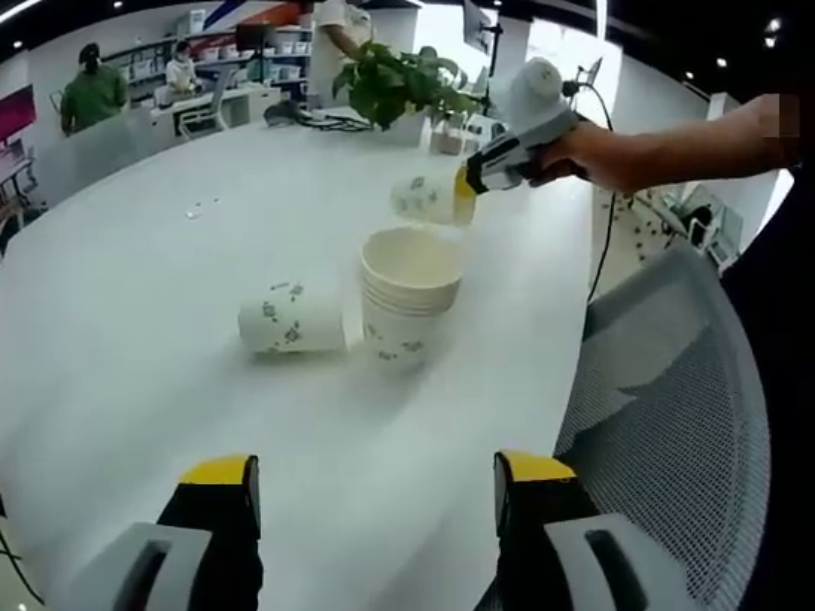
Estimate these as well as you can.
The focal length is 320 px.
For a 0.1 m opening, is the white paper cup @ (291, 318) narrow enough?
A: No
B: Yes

B

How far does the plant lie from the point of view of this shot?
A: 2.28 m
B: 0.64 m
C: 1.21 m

B

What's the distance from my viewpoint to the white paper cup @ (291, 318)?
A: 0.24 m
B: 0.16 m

A

